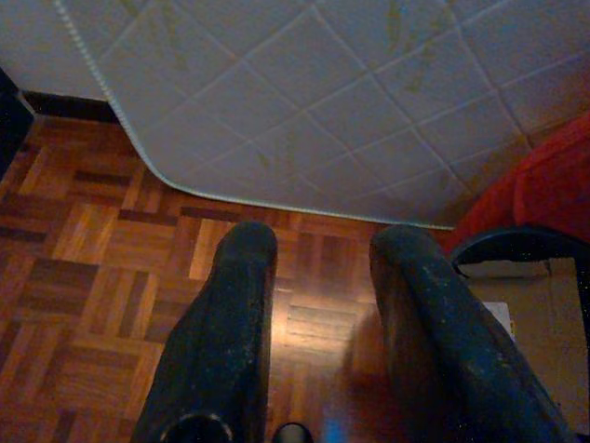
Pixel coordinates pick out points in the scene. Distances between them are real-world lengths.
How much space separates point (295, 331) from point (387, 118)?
39.0 cm

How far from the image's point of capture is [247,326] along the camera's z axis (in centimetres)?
6.0

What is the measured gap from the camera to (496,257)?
474mm

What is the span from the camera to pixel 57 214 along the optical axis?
2.436ft

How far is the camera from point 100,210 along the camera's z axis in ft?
2.441

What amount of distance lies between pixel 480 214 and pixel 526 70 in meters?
0.194

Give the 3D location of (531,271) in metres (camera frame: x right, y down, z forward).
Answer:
(0.298, 0.063, 0.471)

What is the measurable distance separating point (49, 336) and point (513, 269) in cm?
73.7

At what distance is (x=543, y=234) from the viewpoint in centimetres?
42.5

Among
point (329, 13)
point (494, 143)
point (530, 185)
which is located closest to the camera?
point (329, 13)

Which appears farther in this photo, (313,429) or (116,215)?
(116,215)

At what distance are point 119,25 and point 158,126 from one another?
16.7cm

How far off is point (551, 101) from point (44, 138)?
0.916m

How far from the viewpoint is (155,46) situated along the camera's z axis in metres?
0.420

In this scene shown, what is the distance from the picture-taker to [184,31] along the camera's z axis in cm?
39.6

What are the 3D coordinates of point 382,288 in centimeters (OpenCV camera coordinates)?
(2.1, 1.6, 9.0)

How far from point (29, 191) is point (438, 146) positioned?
77.6 cm

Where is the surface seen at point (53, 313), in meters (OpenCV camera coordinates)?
(-0.428, 0.163, 0.667)

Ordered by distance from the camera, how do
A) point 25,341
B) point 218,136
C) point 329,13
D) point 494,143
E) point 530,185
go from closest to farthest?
point 329,13
point 530,185
point 494,143
point 218,136
point 25,341

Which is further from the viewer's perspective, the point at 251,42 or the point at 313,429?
the point at 313,429

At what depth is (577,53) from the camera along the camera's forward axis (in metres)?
0.366

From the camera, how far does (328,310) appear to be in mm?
676

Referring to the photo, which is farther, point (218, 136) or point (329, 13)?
point (218, 136)
